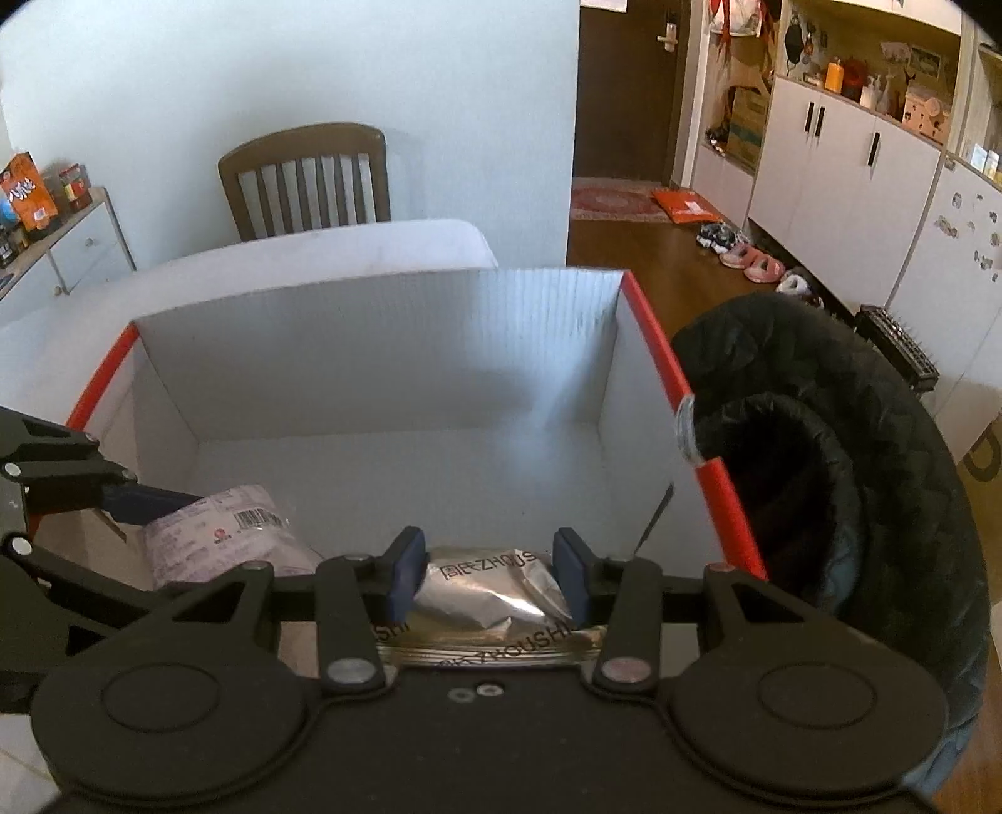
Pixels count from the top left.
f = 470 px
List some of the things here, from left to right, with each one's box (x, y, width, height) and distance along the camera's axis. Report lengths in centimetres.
1. white cardboard box: [38, 269, 719, 318], 27.8 cm
2. wooden chair: [218, 123, 172, 119], 88.3 cm
3. red doormat: [571, 178, 99, 45], 238.4 cm
4. brown door: [574, 0, 129, 182], 206.1 cm
5. white cabinet: [692, 145, 62, 83], 210.0 cm
6. pink shoe: [744, 254, 41, 31], 184.9 cm

